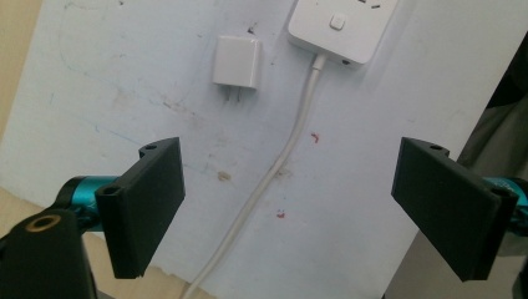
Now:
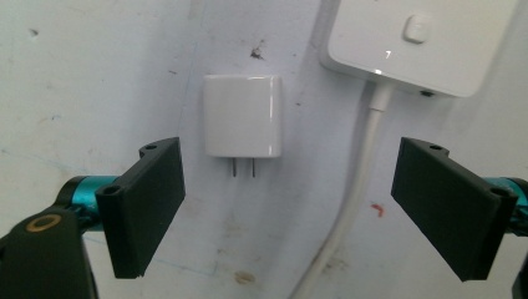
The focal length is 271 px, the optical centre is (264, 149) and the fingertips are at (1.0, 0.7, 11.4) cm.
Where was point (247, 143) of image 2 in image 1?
[237, 77]
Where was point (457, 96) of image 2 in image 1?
[360, 63]
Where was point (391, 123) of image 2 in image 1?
[327, 82]
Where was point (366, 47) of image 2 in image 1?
[310, 29]
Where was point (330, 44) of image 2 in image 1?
[289, 25]
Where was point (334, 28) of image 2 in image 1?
[292, 16]
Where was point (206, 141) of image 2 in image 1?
[213, 74]
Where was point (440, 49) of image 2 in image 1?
[349, 34]
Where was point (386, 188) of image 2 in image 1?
[321, 124]
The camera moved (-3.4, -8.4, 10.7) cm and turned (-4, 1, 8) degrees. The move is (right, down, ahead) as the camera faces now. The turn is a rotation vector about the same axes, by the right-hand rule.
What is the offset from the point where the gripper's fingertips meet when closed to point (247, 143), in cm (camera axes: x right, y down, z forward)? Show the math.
In image 1: (237, 77)
Lens distortion: small
With the camera's turn undone = (237, 77) rotated by (4, -1, -8) degrees = (220, 61)
Disparity in y = 61 − 143 = -82 px
Pixels from centre = 61 − 149 = -88 px
Depth = (focal length × move down − pixels from centre × move ahead) ÷ disparity = (271 × (-8.4) − (-88) × 10.7) ÷ (-82) = (-2276.4 − (-941.6)) ÷ (-82) = -1334.8 ÷ (-82) = 16.3 cm
Right of the camera = (x − centre x) × depth ÷ focal length = (247 − 264) × 16.3 ÷ 271 = -1.0 cm
Down from the camera = (y − centre y) × depth ÷ focal length = (143 − 149) × 16.3 ÷ 271 = -0.4 cm
Offset = (right, down, depth) − fingertips = (-1.0, -0.4, 16.3) − (1.0, 0.7, 11.4) = (-2.0, -1.1, 4.9) cm
Between the fingers? no
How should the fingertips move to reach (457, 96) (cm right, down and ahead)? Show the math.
In image 1: (360, 63)
Lens distortion: small
With the camera's turn undone = (360, 63) rotated by (4, -1, -8) degrees = (343, 30)
Disparity in x = 343 − 457 = -114 px
Pixels from centre = 343 − 264 = 79 px
Depth = (focal length × move right − pixels from centre × move ahead) ÷ disparity = (271 × (-3.4) − 79 × 10.7) ÷ (-114) = (-921.4 − 845.3) ÷ (-114) = -1766.7 ÷ (-114) = 15.5 cm
Right of the camera ≈ 11.2 cm
Down from the camera ≈ -3.1 cm
Offset = (right, down, depth) − fingertips = (11.2, -3.1, 15.5) − (1.0, 0.7, 11.4) = (10.2, -3.8, 4.1) cm
Between the fingers? no
